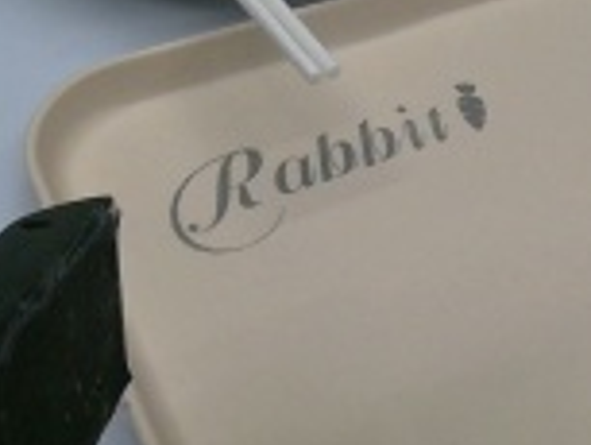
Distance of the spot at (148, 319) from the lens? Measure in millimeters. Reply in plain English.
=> Seen from the camera, the spot at (148, 319) lies at a depth of 196 mm.
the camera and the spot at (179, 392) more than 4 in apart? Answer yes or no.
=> Yes
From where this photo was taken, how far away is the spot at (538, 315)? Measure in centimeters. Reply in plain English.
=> The depth of the spot at (538, 315) is 20.1 cm.
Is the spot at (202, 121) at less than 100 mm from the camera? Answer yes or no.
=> No
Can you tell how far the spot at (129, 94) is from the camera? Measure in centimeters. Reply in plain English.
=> The z-distance from the camera to the spot at (129, 94) is 24.2 cm.
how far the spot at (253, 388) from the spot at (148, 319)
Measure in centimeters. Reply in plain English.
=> Taking depth into account, the spot at (253, 388) and the spot at (148, 319) are 3.0 cm apart.
